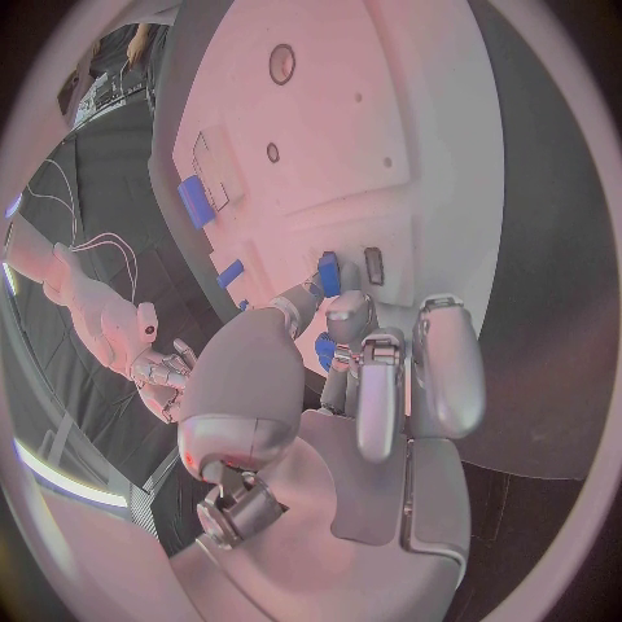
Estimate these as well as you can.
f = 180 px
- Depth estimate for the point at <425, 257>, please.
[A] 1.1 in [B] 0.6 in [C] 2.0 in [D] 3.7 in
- D
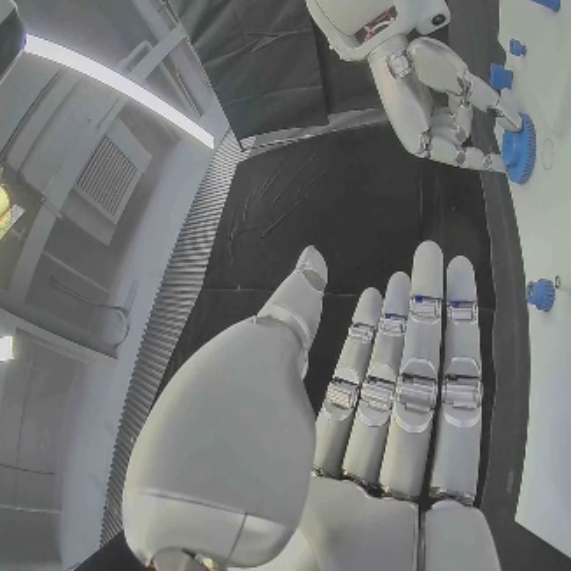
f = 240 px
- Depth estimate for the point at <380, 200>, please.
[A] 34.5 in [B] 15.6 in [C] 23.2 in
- A
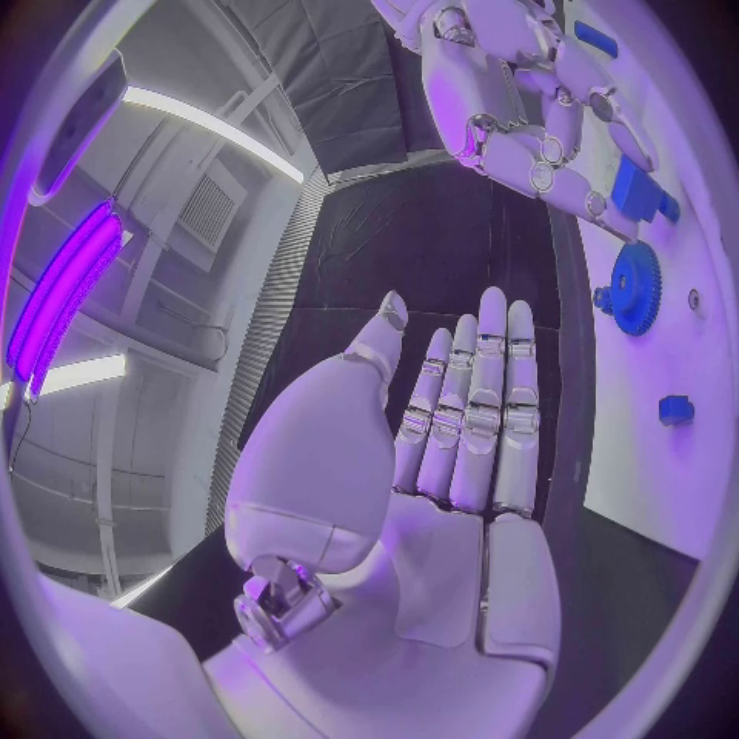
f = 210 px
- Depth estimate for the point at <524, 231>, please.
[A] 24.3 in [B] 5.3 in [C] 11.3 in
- A
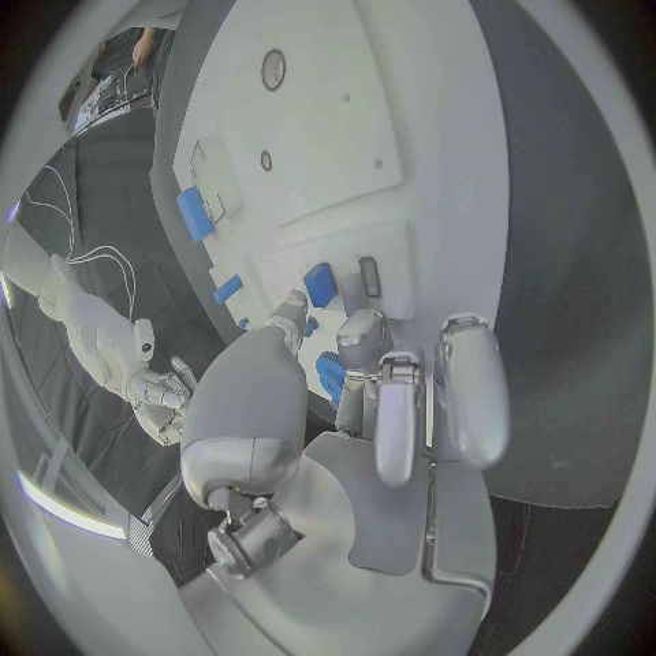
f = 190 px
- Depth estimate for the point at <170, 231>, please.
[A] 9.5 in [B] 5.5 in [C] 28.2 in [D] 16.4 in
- D
